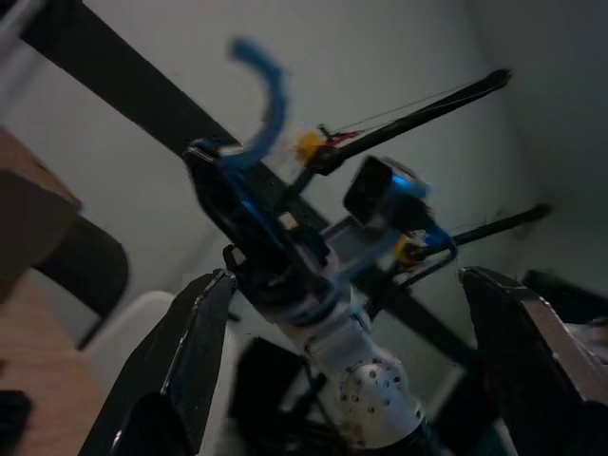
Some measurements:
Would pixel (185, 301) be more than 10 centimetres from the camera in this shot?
nope
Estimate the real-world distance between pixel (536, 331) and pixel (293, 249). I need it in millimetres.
156 millimetres
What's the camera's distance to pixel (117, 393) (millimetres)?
65 millimetres
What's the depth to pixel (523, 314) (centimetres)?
8.0 centimetres
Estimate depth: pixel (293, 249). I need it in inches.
8.7 inches
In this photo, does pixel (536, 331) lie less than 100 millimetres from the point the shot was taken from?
yep
